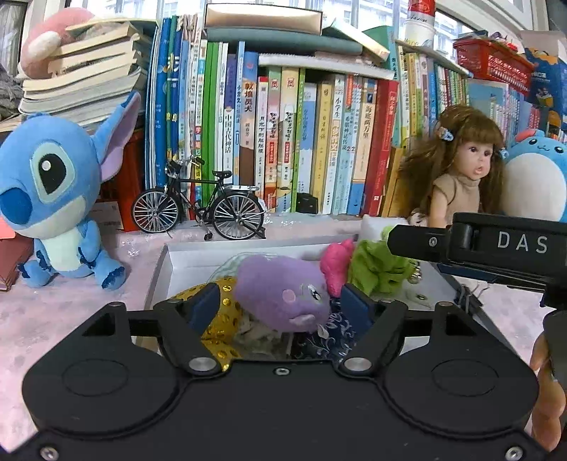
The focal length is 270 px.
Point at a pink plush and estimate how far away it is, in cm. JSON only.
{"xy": [338, 264], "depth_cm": 21.3}
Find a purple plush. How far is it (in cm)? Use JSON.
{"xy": [283, 294], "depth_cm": 16.2}
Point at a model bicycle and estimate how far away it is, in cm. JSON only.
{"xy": [200, 204], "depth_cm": 34.6}
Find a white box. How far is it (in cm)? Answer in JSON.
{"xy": [198, 260], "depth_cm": 27.6}
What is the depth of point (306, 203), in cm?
43.4
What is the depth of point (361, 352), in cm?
6.4
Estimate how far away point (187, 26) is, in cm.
24.4
